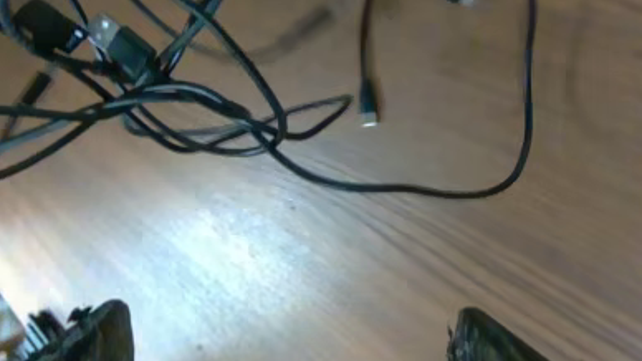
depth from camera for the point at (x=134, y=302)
Looks like 21.3 inches.
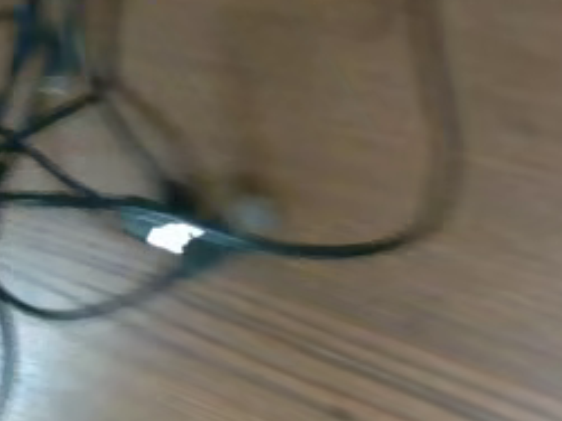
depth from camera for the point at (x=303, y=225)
Looks like 10.6 inches.
